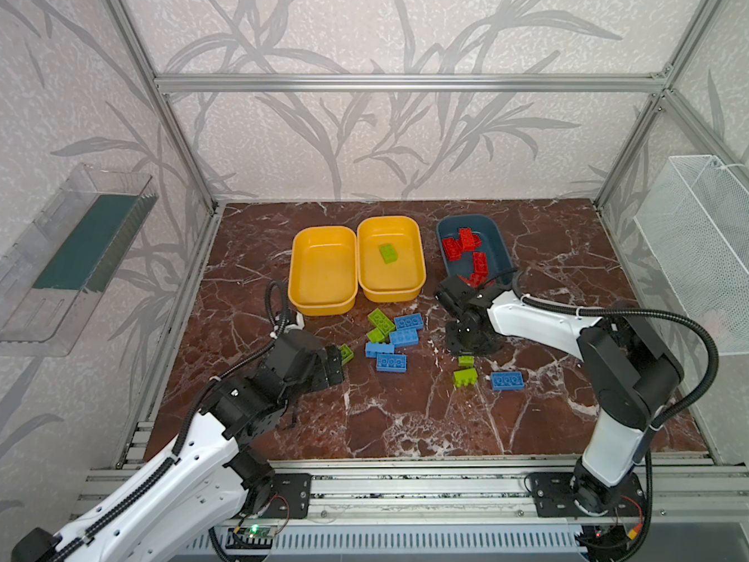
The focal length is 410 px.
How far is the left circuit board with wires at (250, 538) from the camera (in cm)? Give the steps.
Actual size ~ 8.0 cm
Opposite edges: (226, 538), (273, 538)
Size in the image = 273 - 226 = 47 px
Depth = focal length * actual size / size in the image = 410 * 8.0 / 47 = 69.8 cm
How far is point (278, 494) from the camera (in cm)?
74.7
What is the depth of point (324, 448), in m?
0.809
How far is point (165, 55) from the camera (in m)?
0.922
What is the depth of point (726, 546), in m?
0.708
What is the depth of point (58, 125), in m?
0.713
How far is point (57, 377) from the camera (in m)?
0.713
